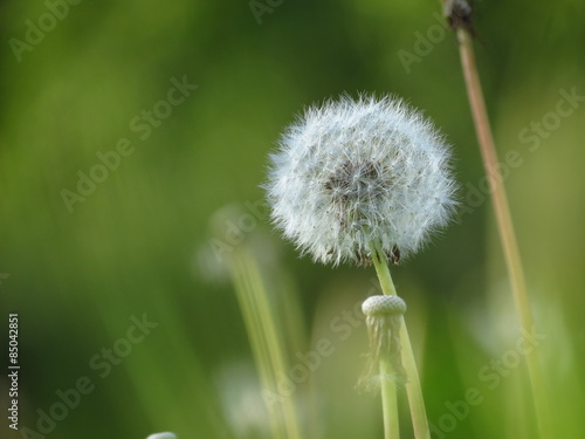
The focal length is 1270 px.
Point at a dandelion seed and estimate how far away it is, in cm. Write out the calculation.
Position in the image: (360, 180)
Edges: (267, 192), (449, 171)
Size in pixels = sqrt((449 - 267)^2 + (192 - 171)^2) = 183 px
True size: about 4.3 cm
Depth = focal length * true size / size in pixels = 1270 * 4.3 / 183 = 29.8 cm
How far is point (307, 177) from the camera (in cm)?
30.3
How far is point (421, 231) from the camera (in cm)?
29.5
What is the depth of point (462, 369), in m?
0.230
